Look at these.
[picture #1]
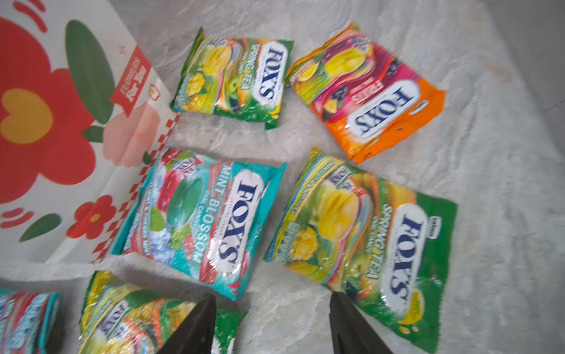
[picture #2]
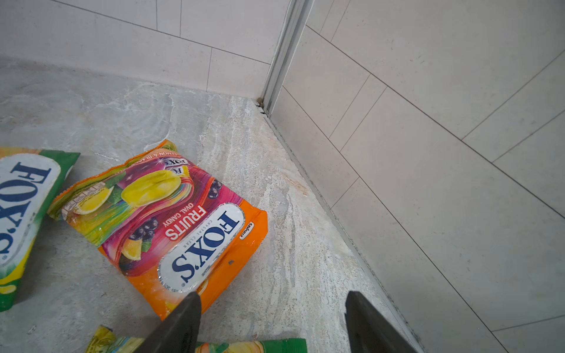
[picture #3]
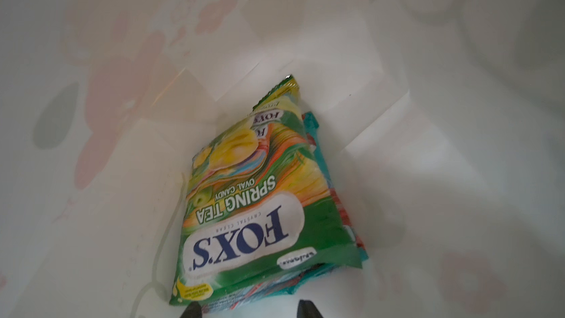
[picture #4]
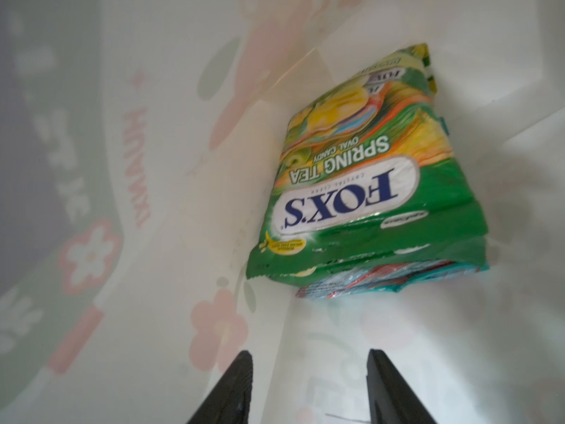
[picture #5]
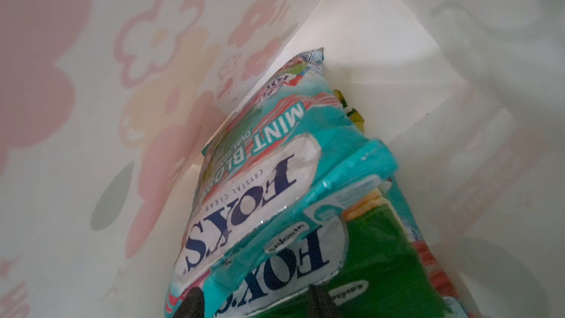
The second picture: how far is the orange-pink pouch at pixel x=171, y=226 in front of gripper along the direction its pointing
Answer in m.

approximately 0.088 metres

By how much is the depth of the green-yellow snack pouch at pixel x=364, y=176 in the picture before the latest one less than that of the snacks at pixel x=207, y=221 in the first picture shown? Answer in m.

0.042 metres

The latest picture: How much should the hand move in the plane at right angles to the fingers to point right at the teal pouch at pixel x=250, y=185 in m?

left: 0.001 metres and up: 0.016 metres

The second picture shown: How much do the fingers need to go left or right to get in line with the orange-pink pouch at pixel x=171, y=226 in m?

left: 0.090 metres

